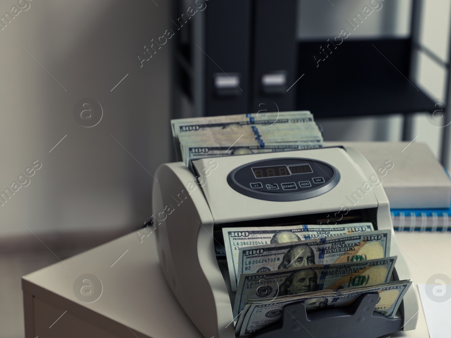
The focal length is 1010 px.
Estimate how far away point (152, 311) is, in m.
0.95
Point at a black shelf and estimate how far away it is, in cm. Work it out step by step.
Position in the image: (359, 78)
Endpoints: (300, 74), (435, 103)
Apparent span = sqrt((435 - 300)^2 + (103 - 74)^2) = 138 px
Actual span ≈ 26.3 cm
Distance = focal length * actual span / apparent span = 1010 * 26.3 / 138 = 192.5 cm
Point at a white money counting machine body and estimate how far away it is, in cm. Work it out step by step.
Position in the image: (268, 206)
Endpoints: (152, 201), (414, 290)
Apparent span = sqrt((414 - 152)^2 + (290 - 201)^2) = 277 px
Actual span ≈ 25.6 cm
Distance = focal length * actual span / apparent span = 1010 * 25.6 / 277 = 93.3 cm
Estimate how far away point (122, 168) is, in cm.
191.7
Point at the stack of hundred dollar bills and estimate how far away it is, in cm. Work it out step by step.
Position in the image: (308, 270)
Endpoints: (229, 275), (394, 263)
Apparent span = sqrt((394 - 229)^2 + (275 - 263)^2) = 165 px
Actual span ≈ 14.7 cm
Distance = focal length * actual span / apparent span = 1010 * 14.7 / 165 = 90.0 cm
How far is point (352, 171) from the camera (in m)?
0.98
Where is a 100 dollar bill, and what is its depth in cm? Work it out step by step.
Position in the image: (320, 301)
Endpoints: (239, 320), (410, 286)
Apparent span = sqrt((410 - 239)^2 + (320 - 286)^2) = 174 px
Actual span ≈ 15.4 cm
Distance = focal length * actual span / apparent span = 1010 * 15.4 / 174 = 89.4 cm
